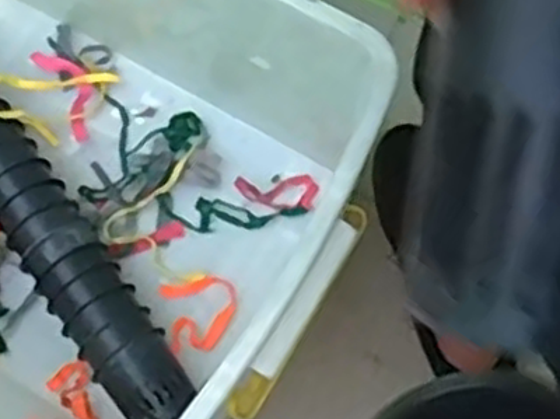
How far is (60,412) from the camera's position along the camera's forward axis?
0.800 m

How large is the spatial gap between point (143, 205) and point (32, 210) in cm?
10.5

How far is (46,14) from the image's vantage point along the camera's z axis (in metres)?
0.918

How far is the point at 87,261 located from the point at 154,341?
0.092 meters

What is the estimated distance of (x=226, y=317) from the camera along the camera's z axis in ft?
2.720

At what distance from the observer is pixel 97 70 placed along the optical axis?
898 mm

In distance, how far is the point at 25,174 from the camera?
82.9cm

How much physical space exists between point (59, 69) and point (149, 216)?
18.0 centimetres

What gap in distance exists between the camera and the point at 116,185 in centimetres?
87.2

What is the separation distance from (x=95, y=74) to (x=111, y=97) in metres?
0.027

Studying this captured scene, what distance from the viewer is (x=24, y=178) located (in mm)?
827

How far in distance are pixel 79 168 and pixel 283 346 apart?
37.9cm

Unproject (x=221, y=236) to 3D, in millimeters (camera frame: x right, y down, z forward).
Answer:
(-55, 24, 855)

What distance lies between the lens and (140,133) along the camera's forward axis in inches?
34.78

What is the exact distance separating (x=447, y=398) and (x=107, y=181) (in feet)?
2.057

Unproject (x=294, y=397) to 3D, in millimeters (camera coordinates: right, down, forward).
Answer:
(13, 167, 829)

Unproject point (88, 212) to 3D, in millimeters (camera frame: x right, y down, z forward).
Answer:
(-181, 2, 863)

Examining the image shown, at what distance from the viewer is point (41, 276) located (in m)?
0.810
